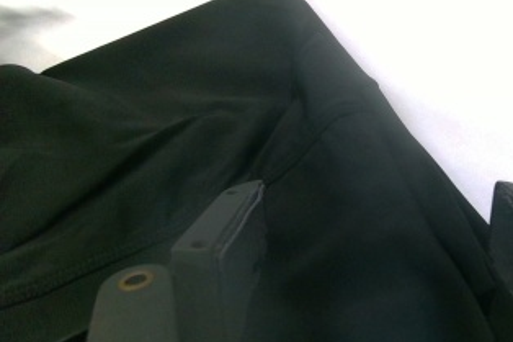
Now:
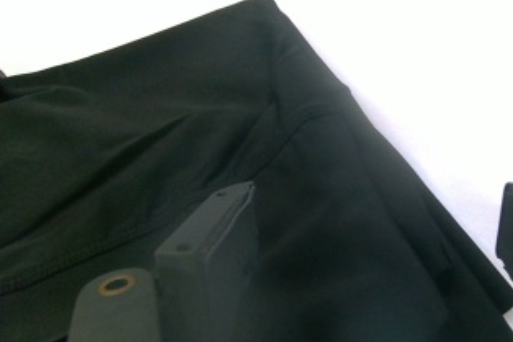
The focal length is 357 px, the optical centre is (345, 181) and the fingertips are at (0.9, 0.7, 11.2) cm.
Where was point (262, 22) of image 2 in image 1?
[279, 7]
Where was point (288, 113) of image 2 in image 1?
[315, 110]
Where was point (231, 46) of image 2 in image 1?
[245, 32]
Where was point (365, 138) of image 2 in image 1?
[396, 137]
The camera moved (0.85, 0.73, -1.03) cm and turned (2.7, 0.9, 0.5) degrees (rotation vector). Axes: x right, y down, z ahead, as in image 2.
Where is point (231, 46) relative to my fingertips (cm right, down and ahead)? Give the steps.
In image 1: (245, 32)
Lens distortion: small
Without the rotation = (245, 32) rotated by (-2.7, -0.9, -0.5) degrees = (240, 52)
Shift in x = 240 − 231 = 9 px, too small to triangulate
Depth by eye ≈ 21.5 cm
Right of the camera ≈ -7.0 cm
Down from the camera ≈ -8.2 cm
Offset = (right, down, depth) − fingertips = (-7.0, -8.2, 21.5) − (0.9, 0.7, 11.2) = (-7.9, -8.9, 10.3) cm
Would the fingertips close on that exact spot? no
